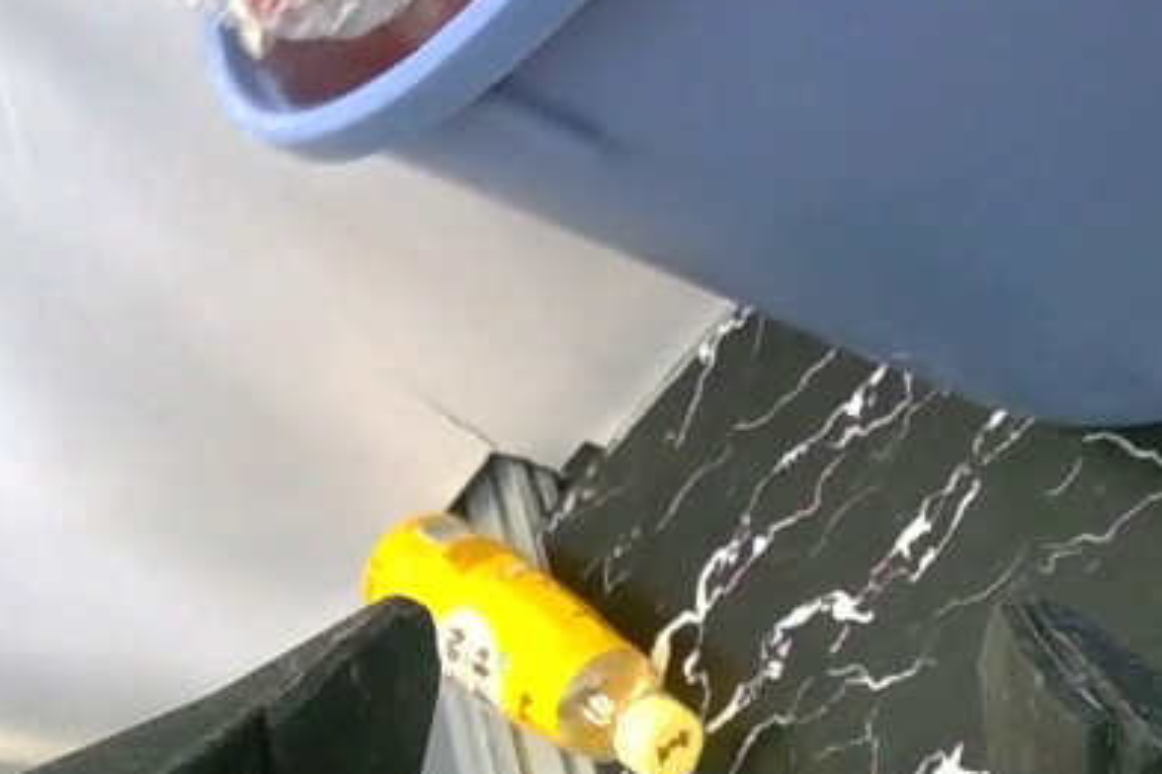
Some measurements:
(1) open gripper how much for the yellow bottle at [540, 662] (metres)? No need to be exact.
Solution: ~0.06 metres
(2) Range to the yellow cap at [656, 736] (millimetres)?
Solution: ~495 millimetres
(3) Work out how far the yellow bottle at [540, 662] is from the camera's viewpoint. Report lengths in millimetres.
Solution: ~518 millimetres
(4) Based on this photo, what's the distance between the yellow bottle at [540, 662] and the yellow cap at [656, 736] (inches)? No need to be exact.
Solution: ~2 inches
